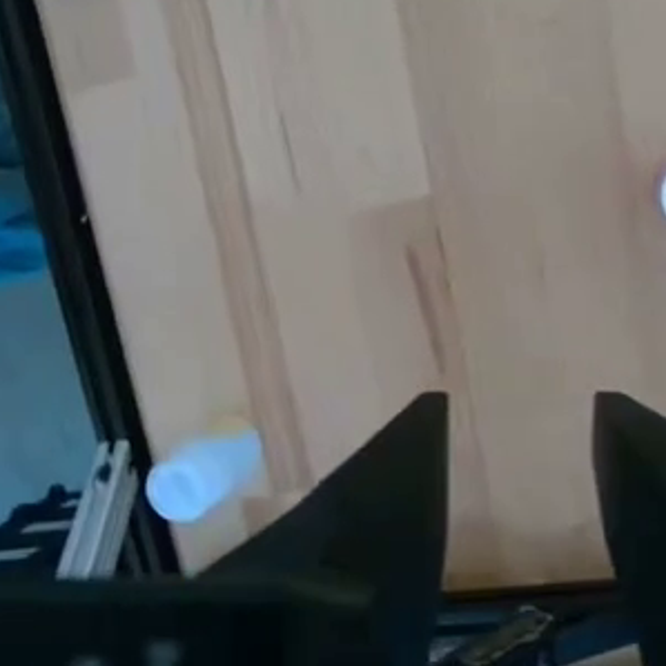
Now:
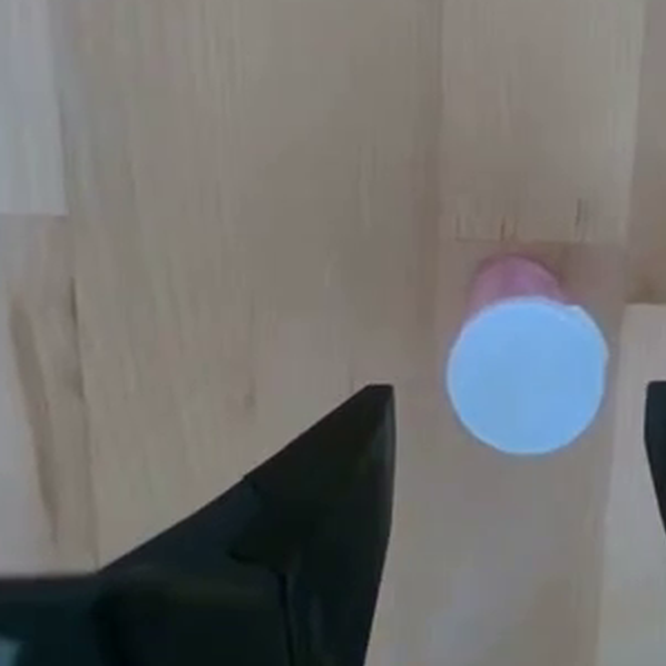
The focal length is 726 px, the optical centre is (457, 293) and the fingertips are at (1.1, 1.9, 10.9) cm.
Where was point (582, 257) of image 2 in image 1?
out of view
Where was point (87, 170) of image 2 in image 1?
[439, 167]
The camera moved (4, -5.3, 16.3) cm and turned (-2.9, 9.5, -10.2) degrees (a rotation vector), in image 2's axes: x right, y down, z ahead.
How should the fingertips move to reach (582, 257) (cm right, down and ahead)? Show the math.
In image 1: out of view, so can't triangulate
Estimated depth ≈ 18.1 cm
Right of the camera = (x − centre x) × depth / focal length = (582 − 457) × 18.1 / 726 = 3.1 cm
Down from the camera = (y − centre y) × depth / focal length = (257 − 293) × 18.1 / 726 = -0.9 cm
From the fingertips = (right, down, depth) − fingertips = (3.1, -0.9, 18.1) − (1.1, 1.9, 10.9) = (2.0, -2.8, 7.2) cm
Is that point where the fingertips would close? no
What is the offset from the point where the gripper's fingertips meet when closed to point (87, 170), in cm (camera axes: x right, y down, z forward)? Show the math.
In image 1: (439, 167)
Lens distortion: small
Without the rotation = (439, 167) rotated by (2.9, -9.5, 10.2) degrees = (344, 115)
Disparity in x = 344 − 87 = 257 px
Pixels from centre = 344 − 457 = -113 px
Depth = (focal length × move right − pixels from centre × move ahead) / disparity = (726 × 4 − (-113) × 16.3) / 257 = (2904 − (-1841.9)) / 257 = 4745.9 / 257 = 18.5 cm
Right of the camera = (x − centre x) × depth / focal length = (87 − 457) × 18.5 / 726 = -9.4 cm
Down from the camera = (y − centre y) × depth / focal length = (170 − 293) × 18.5 / 726 = -3.1 cm
From the fingertips = (right, down, depth) − fingertips = (-9.4, -3.1, 18.5) − (1.1, 1.9, 10.9) = (-10.5, -5.0, 7.6) cm
Is that point where the fingertips would close? no
